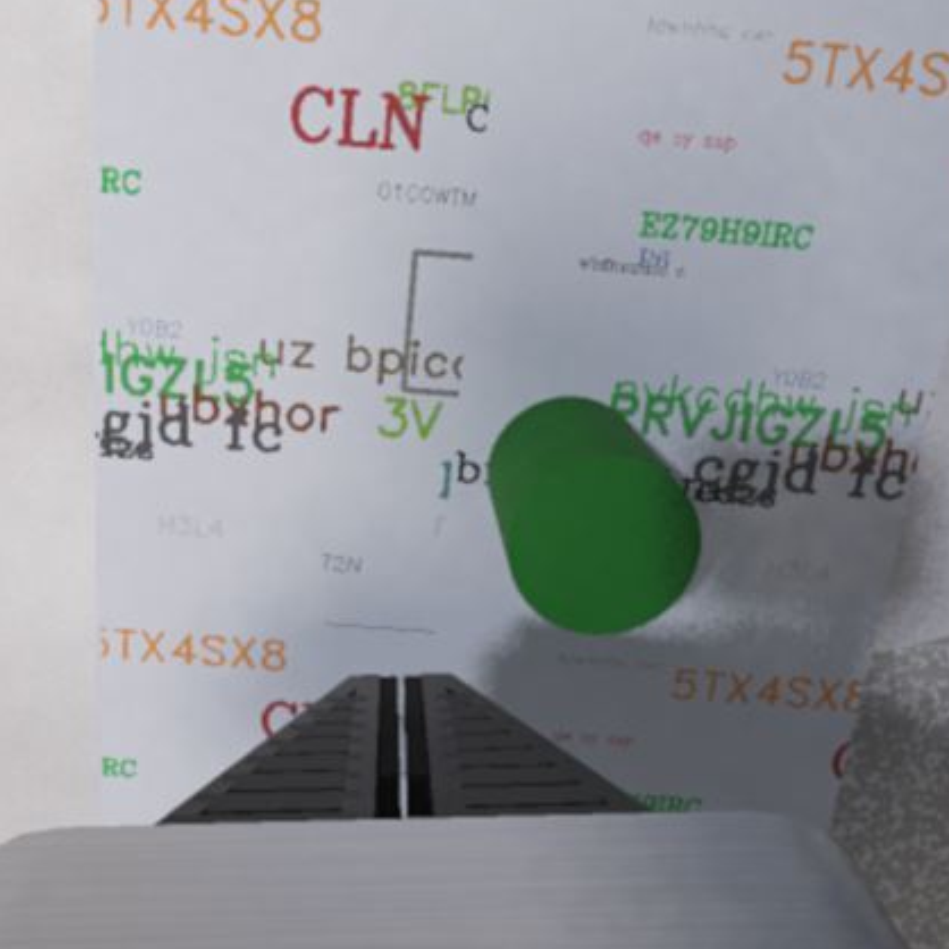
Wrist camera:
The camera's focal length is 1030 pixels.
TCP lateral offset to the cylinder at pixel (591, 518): 1.1 inches right
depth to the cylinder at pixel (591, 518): 6.1 inches
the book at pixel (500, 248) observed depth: 7.0 inches
